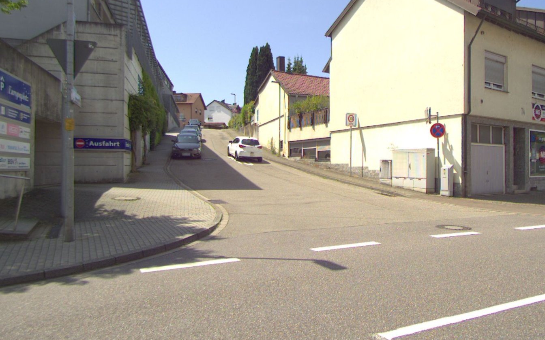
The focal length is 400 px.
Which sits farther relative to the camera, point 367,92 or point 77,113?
point 367,92

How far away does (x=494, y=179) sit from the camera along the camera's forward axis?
17.2m

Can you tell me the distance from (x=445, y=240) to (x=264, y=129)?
26.8 metres

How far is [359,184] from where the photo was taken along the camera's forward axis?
18073 millimetres

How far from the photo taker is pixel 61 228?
8483mm

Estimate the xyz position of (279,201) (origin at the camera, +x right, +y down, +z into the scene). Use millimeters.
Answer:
(230, 949, 12657)

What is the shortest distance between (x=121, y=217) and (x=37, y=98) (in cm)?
535

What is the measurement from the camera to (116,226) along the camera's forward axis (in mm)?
8550

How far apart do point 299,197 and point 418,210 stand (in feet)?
12.7

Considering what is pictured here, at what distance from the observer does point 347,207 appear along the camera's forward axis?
1194 centimetres

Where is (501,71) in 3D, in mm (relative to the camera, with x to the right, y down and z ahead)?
(10032, -4139, 17032)

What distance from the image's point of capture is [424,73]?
658 inches

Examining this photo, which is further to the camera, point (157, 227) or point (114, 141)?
point (114, 141)

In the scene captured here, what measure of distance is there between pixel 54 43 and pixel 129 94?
35.2 feet

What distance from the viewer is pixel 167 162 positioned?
898 inches

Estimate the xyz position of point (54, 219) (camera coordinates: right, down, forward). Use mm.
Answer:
(-4975, 1080, 9403)

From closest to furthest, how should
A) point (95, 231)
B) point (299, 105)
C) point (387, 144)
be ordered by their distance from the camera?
point (95, 231) → point (387, 144) → point (299, 105)

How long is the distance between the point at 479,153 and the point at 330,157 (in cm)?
854

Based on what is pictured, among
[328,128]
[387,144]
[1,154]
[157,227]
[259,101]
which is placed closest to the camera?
[157,227]

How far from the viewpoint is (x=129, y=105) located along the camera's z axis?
17.4 m

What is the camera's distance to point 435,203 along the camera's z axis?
1346 cm

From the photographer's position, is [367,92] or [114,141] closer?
[114,141]

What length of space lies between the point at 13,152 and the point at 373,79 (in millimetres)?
15285
